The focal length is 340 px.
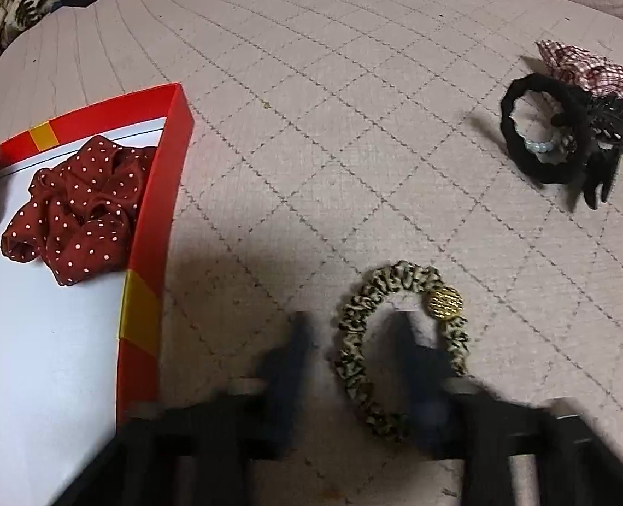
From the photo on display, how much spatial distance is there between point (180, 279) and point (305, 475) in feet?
0.313

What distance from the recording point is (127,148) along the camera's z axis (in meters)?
0.140

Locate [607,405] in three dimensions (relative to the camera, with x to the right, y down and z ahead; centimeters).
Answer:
(12.5, 7.1, 9.2)

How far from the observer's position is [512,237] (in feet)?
0.444

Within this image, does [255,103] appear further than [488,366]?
Yes

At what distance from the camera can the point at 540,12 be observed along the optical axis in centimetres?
23.7

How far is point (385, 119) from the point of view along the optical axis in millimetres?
172

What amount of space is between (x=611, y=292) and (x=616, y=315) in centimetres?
1.3

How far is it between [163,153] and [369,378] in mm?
131

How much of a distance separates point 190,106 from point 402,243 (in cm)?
15.9

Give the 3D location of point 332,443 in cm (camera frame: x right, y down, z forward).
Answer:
(0.6, 6.8, 10.7)

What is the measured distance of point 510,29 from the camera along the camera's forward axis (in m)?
0.215

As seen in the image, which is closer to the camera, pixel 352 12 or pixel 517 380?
pixel 517 380

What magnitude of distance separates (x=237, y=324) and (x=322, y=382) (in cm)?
4.0

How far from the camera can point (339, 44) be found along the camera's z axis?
0.210m

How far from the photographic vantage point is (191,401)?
118mm

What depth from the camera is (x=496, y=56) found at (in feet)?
0.640

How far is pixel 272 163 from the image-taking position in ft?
0.542

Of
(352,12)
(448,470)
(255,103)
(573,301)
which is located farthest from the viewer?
(352,12)

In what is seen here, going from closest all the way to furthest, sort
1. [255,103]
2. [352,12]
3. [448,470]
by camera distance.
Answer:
[448,470], [255,103], [352,12]

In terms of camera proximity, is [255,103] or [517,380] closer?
[517,380]

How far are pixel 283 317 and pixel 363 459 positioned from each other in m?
0.062

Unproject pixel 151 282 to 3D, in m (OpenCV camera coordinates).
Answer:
(-0.066, 0.012, 0.126)
